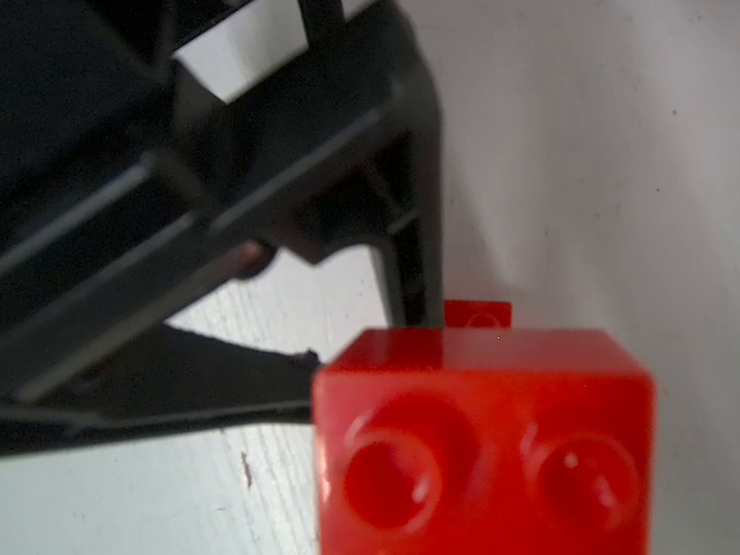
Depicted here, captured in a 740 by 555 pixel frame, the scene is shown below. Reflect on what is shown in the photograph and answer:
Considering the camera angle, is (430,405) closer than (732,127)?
Yes

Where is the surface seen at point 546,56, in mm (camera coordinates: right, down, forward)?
(55, -63, 154)

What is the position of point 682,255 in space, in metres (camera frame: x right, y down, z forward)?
(0.094, -0.006, 0.142)

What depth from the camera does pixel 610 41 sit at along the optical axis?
5.93 inches

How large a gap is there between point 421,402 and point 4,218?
4.3cm

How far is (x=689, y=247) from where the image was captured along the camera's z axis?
0.14 meters

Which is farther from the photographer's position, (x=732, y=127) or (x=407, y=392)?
(x=732, y=127)

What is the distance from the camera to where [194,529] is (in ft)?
0.55

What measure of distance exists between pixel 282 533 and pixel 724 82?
0.19 meters

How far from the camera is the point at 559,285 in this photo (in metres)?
0.15

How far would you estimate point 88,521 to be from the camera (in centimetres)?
17.5

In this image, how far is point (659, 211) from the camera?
0.473 feet

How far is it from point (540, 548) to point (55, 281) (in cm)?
5.5

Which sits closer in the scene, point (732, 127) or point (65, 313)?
point (65, 313)

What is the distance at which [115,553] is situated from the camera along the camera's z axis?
17.2 centimetres

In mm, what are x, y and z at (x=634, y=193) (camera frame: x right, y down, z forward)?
(81, -24, 146)

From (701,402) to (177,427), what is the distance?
5.39 inches

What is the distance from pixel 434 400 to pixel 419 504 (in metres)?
0.01

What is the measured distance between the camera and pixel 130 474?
173 millimetres

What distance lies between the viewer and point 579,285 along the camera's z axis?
0.484ft
